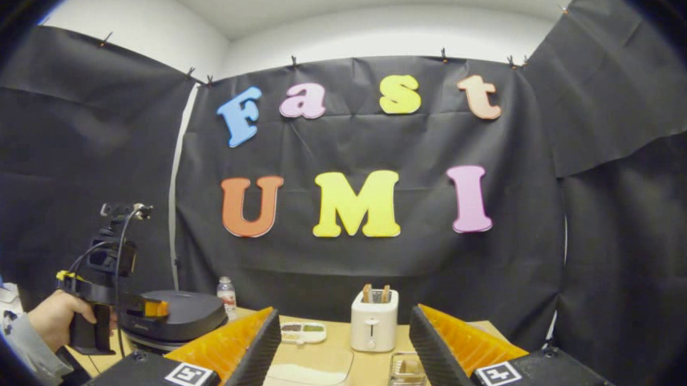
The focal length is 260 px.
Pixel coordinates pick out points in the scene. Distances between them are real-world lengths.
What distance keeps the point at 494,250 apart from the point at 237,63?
7.365ft

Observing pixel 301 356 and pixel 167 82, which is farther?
pixel 167 82

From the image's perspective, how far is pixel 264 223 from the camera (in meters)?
1.081

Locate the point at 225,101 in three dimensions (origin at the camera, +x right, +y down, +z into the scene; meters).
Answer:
(-0.635, -0.579, 1.222)

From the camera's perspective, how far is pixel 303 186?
1108 millimetres

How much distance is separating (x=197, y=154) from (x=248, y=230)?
1.738ft

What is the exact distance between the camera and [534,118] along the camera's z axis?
990mm

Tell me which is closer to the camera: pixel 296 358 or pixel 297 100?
pixel 296 358

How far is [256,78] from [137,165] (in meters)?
0.846

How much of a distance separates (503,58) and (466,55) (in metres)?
0.275

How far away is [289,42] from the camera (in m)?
1.680

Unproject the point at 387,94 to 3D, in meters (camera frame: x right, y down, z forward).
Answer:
(0.216, -0.554, 1.172)

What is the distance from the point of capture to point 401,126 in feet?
3.632

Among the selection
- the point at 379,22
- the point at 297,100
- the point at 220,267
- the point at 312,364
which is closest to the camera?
the point at 312,364

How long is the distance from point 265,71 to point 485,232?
142.9 cm

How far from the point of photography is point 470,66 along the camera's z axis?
116.1 centimetres

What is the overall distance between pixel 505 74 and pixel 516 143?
53.3 centimetres

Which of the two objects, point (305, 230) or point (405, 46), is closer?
point (305, 230)

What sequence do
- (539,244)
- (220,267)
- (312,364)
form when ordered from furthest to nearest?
(220,267), (539,244), (312,364)

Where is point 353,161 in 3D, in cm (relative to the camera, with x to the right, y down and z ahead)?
(4.2, -15.6, 111.0)

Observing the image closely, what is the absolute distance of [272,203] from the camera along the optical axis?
3.608ft

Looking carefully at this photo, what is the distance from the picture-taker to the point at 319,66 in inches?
49.24

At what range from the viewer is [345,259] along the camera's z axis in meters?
1.021
